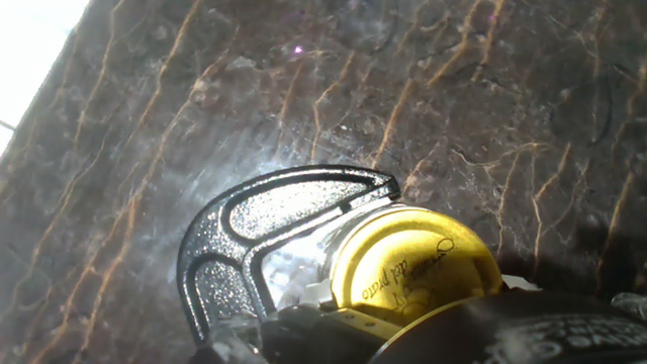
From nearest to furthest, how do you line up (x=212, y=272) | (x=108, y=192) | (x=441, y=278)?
(x=441, y=278) < (x=212, y=272) < (x=108, y=192)

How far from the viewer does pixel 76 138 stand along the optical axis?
0.950ft

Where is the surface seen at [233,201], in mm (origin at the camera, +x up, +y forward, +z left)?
(-10, 269, 57)

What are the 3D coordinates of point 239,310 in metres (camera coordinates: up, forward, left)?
(-0.071, 0.258, 0.051)

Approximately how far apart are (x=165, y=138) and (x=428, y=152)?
165 millimetres

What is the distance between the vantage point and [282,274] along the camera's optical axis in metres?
0.269

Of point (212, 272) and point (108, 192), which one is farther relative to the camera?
point (108, 192)

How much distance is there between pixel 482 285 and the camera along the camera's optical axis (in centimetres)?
18.1

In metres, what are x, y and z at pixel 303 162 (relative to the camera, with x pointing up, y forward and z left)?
(0.014, 0.284, 0.016)

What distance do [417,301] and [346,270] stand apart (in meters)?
0.030

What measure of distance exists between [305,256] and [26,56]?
223mm

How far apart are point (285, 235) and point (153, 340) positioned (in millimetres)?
101

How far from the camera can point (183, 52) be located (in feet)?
0.971

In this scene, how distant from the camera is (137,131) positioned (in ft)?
0.949

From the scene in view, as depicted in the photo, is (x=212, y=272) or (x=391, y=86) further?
(x=391, y=86)

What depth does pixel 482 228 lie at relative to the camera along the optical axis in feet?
0.908

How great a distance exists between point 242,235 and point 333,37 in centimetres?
13.8

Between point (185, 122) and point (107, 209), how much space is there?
0.071m

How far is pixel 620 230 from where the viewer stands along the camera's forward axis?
0.902 feet

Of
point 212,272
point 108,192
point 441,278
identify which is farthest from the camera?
point 108,192

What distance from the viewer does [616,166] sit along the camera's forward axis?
28.0cm

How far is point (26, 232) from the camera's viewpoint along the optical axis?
11.11 inches

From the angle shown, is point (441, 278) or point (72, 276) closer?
point (441, 278)
